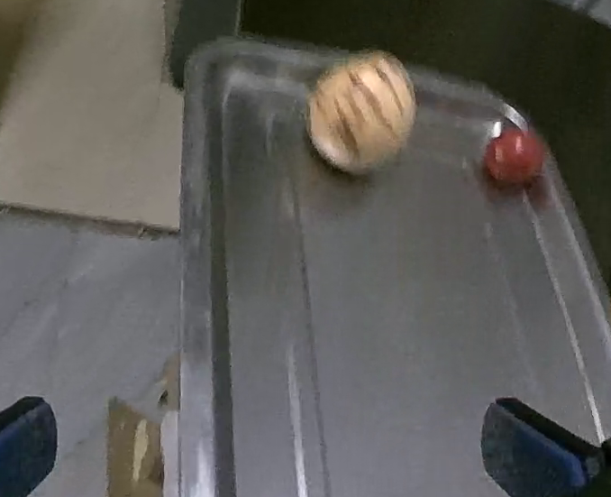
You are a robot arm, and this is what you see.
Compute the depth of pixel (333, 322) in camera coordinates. ~26.8 cm
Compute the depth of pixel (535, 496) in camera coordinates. ~11.6 cm
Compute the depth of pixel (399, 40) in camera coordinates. ~41.7 cm
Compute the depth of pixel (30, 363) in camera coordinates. ~98.6 cm
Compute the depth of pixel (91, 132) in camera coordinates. ~128.8 cm
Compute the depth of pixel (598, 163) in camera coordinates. ~41.1 cm
